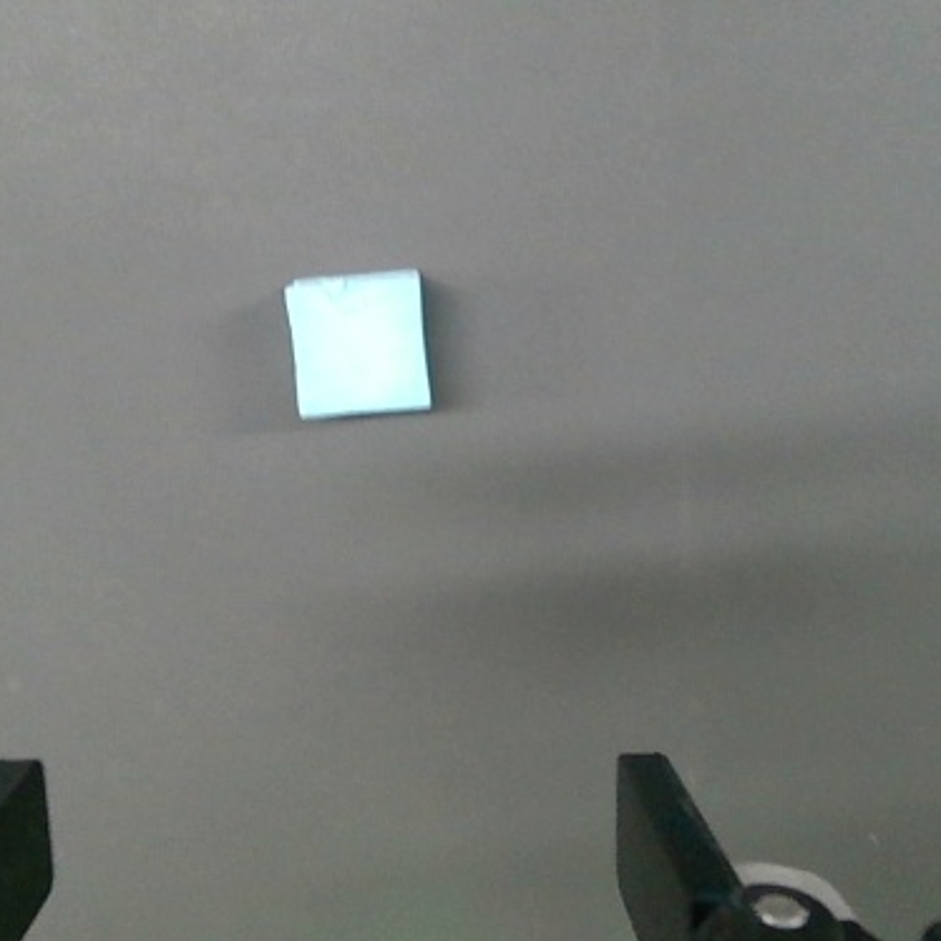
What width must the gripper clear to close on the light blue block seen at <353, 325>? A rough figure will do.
6 centimetres wide.

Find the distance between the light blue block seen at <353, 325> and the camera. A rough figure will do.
Roughly 44 centimetres.

